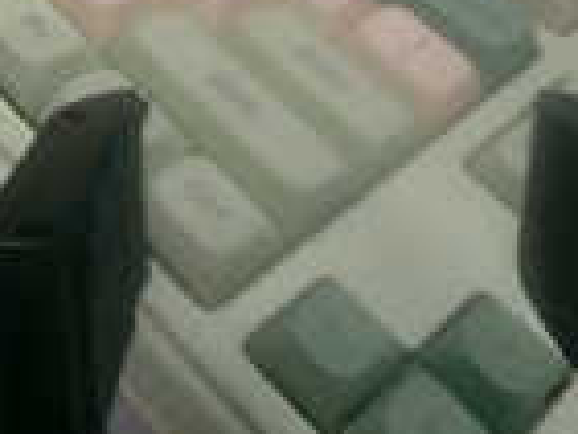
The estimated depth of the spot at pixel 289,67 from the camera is 163 millimetres.
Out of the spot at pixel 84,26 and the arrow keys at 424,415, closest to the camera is the arrow keys at 424,415.
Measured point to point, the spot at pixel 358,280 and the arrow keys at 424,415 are 27 millimetres apart.
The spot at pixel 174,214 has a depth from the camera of 142 millimetres.
